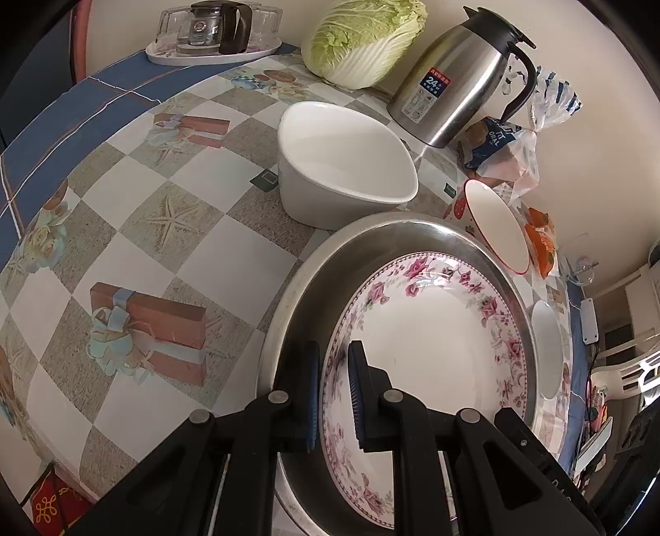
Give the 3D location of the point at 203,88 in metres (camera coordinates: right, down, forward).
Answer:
(-0.158, -0.247, 0.218)

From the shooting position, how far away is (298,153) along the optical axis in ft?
0.69

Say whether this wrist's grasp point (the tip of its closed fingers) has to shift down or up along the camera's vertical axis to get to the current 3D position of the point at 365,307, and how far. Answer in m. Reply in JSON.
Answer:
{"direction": "up", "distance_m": 0.022}

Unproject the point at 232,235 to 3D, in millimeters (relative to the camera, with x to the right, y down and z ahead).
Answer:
(-69, -34, 170)

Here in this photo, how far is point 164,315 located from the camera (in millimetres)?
133

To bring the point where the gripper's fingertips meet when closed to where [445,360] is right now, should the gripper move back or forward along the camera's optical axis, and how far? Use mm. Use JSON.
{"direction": "forward", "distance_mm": 25}

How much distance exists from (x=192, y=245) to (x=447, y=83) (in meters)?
0.37

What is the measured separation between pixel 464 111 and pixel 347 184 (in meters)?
0.26

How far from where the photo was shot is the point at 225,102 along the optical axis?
0.719ft

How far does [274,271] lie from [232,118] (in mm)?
183

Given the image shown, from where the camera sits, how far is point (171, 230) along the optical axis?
0.15m

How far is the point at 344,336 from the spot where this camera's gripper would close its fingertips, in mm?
16

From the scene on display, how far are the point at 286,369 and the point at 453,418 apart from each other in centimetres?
6.5

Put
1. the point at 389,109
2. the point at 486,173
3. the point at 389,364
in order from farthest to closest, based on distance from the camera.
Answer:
the point at 389,109
the point at 486,173
the point at 389,364

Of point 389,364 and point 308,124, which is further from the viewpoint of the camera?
point 308,124

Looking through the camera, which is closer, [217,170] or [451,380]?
[451,380]

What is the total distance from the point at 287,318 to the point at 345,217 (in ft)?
0.31

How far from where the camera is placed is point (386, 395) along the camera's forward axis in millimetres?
76

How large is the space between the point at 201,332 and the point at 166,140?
7.38 inches

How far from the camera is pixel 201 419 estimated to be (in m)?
0.06

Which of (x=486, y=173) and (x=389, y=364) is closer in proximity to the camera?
(x=389, y=364)

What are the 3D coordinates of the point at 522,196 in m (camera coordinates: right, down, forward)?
(0.445, -0.201, 0.430)

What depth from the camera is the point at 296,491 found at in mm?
73

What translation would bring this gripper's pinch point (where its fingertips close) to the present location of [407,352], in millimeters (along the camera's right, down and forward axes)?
(48, 8, 15)

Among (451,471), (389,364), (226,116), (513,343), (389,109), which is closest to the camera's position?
(451,471)

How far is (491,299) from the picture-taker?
0.17 m

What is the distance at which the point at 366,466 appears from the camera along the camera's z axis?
103 mm
